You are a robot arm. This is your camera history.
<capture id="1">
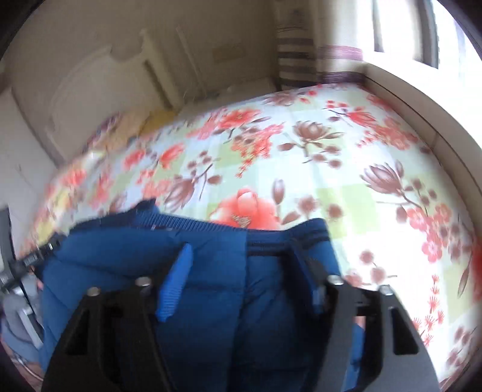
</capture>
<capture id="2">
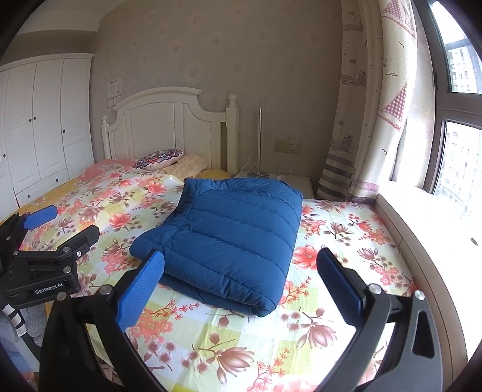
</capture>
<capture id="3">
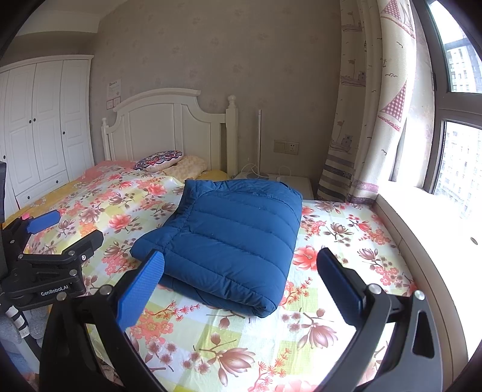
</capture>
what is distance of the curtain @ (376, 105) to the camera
0.414 m
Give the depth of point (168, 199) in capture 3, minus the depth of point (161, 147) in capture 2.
-0.841 m
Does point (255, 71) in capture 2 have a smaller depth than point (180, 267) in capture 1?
no
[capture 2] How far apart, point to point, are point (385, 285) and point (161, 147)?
1.739 m
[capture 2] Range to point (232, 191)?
0.474 m
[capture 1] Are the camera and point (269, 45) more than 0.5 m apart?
yes
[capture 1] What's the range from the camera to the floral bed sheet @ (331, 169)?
0.194 m
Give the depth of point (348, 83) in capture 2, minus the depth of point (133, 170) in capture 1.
0.394 m
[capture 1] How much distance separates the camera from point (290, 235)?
0.138 m
